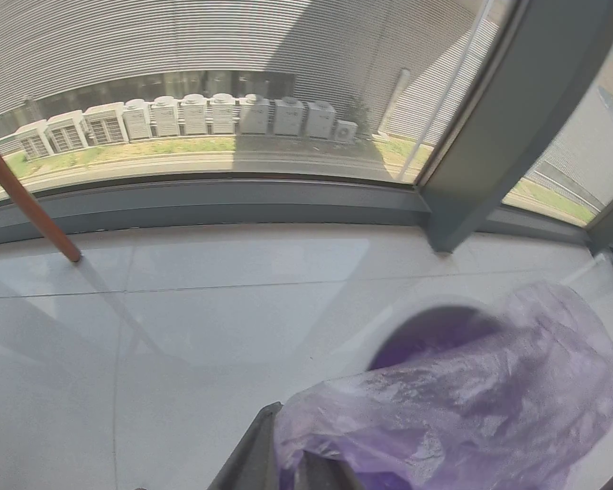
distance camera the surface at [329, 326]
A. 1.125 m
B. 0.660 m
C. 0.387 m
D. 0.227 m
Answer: C.
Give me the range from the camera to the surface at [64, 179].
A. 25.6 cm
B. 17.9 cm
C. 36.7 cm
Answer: C.
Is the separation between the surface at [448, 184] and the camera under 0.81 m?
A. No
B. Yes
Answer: B.
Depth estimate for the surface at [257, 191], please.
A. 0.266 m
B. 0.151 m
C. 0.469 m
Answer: C.
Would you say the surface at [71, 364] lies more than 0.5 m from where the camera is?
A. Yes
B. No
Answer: B.
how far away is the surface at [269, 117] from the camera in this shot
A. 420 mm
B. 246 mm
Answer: A.
